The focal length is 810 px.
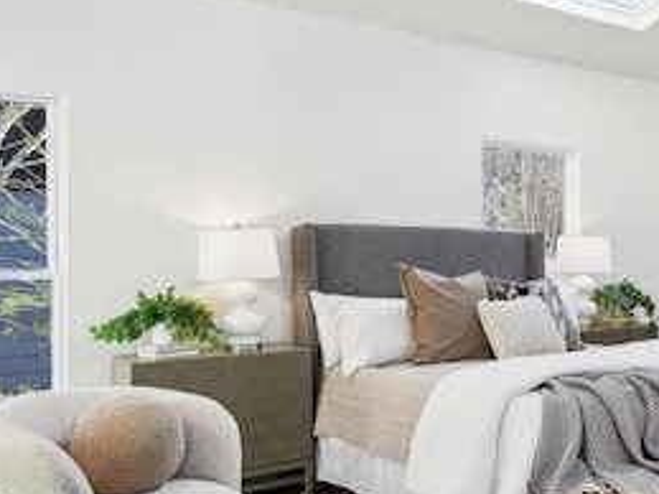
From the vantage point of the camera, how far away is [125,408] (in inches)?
115

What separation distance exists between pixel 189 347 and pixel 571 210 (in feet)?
9.89

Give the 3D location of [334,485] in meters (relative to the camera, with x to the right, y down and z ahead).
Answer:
(0.05, 1.24, 4.33)

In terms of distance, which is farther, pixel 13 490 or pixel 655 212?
pixel 655 212

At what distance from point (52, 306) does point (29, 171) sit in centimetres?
66

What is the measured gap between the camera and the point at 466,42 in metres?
5.37

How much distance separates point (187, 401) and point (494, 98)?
3287mm

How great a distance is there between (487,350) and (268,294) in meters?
1.33

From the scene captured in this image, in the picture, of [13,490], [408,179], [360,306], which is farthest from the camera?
[408,179]

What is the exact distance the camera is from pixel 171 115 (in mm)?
4554

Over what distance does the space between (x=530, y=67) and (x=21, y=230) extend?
10.9ft

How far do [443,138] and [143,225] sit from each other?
1.95 meters

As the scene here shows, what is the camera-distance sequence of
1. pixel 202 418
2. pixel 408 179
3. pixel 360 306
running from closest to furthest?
1. pixel 202 418
2. pixel 360 306
3. pixel 408 179

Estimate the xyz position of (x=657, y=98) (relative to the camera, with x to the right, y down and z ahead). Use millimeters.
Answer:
(2600, -1199, 6125)

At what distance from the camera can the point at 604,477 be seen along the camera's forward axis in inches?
103

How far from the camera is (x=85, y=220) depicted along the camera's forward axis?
4.37 metres

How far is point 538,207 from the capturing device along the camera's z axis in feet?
19.0

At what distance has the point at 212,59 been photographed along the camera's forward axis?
4.67 m

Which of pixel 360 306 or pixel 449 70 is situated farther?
pixel 449 70

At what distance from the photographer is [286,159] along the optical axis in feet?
15.9

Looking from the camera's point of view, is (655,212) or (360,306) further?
(655,212)

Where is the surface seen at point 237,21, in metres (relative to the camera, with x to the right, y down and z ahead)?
(-0.46, -1.23, 4.74)

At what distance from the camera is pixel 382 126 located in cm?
512
